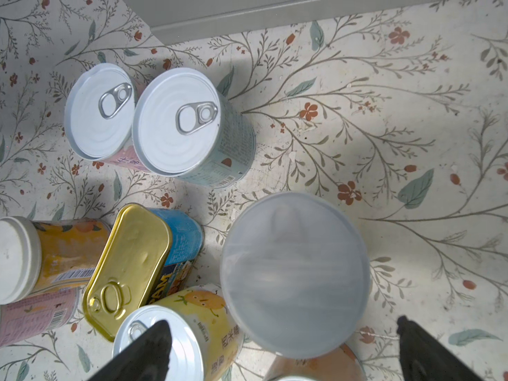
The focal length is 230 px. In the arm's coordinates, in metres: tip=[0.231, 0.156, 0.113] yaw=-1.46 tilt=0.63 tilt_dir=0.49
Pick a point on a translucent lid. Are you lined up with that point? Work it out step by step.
Translucent lid: at (295, 274)
Where the gripper would land if lowered vertically: (293, 317)
Offset right in the image ≈ 0.001 m
Offset up in the image ≈ 0.019 m
Image right, in the arm's axes = (cos(yaw), sin(yaw)) = (cos(-1.46), sin(-1.46)) = (0.111, -0.994)
Image up, in the arm's axes = (-sin(yaw), cos(yaw)) = (0.994, 0.111)
Move = offset right × image right + offset up × image up = 0.001 × (0.111, -0.994) + 0.019 × (0.994, 0.111) = (0.019, 0.001) m
Goal = tip + move = (0.231, 0.156) + (0.019, 0.001) = (0.250, 0.157) m
Distance to move = √(0.019² + 0.001²) = 0.019 m
Lined up (within 0.02 m)? 0.019 < 0.02, so yes
